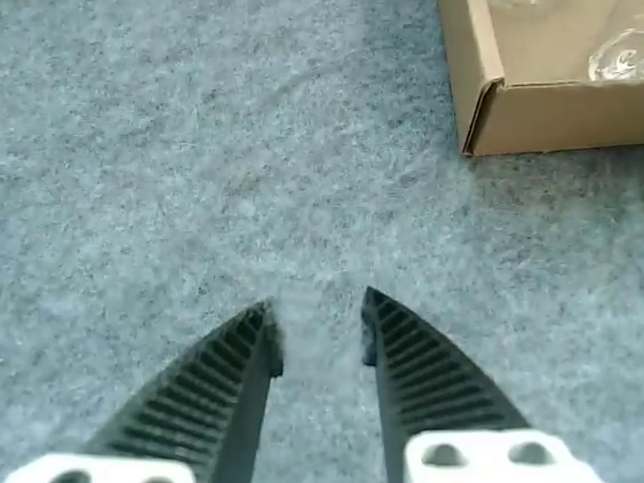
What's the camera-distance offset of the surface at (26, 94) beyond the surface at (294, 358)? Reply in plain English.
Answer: 4.4 cm behind.
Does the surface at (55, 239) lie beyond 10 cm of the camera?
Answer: Yes
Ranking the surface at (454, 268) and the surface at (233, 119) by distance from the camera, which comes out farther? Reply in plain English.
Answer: The surface at (233, 119) sits farther back.
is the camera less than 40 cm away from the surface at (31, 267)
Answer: Yes
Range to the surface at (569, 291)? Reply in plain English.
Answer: About 16.0 cm from the camera.
